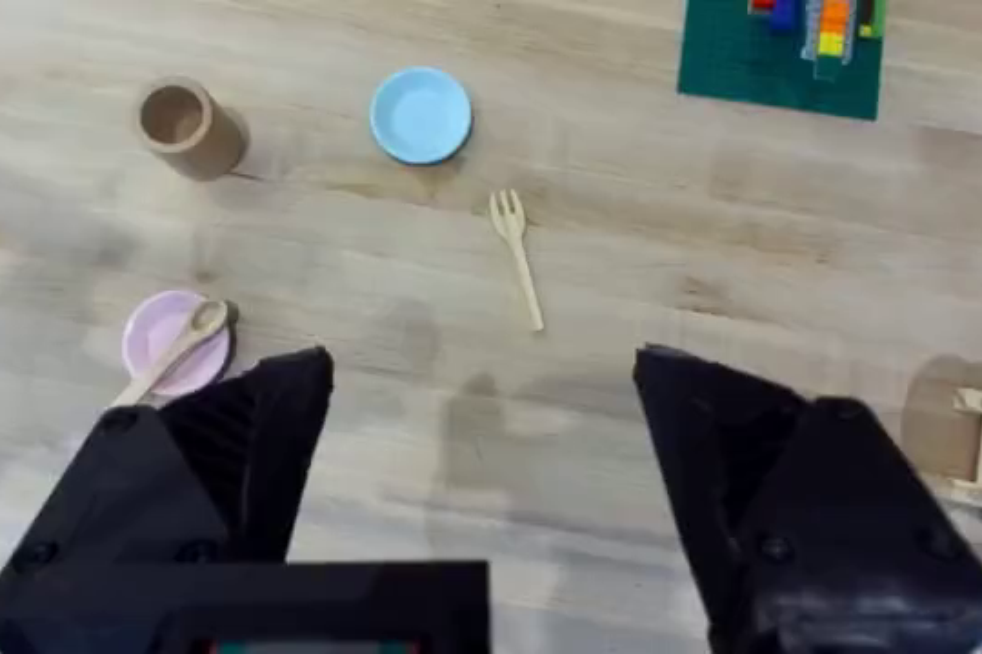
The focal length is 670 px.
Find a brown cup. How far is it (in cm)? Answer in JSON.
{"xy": [190, 133], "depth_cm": 50.9}
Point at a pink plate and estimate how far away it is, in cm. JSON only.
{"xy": [153, 326], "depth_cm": 50.4}
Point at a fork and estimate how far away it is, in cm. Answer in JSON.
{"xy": [510, 218], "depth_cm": 51.5}
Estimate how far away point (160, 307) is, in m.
0.50
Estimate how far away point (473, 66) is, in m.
0.54
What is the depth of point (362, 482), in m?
0.49
